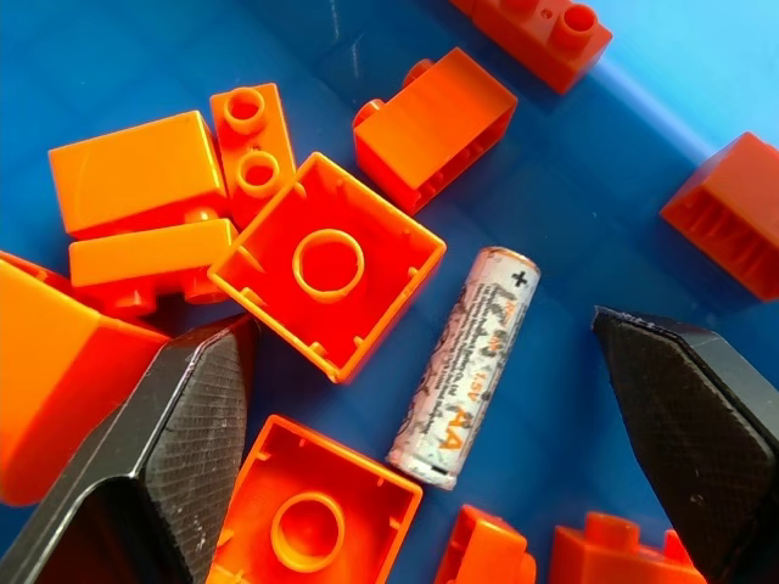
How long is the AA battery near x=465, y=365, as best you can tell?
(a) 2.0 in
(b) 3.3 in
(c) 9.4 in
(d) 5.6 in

(a)

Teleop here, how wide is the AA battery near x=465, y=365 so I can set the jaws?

0.5 in.

